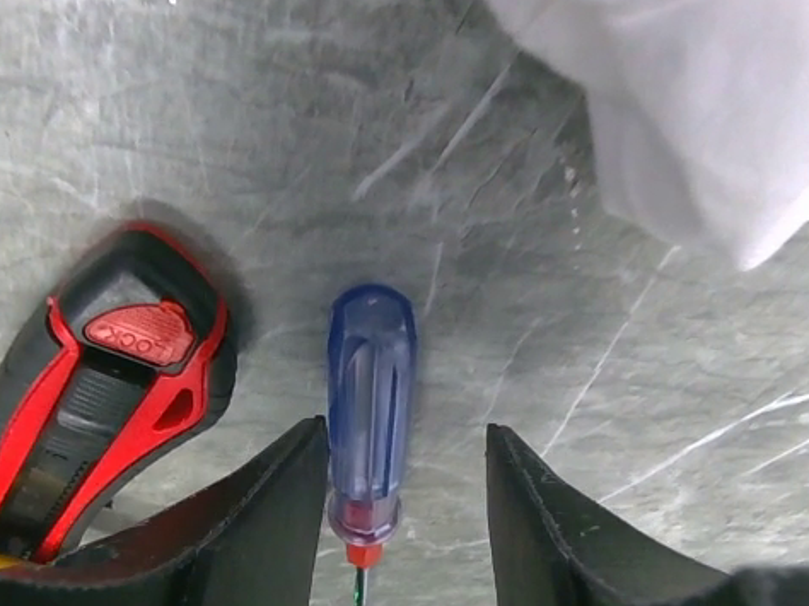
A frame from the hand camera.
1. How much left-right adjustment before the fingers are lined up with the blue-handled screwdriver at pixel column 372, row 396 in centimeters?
0.7 centimeters to the left
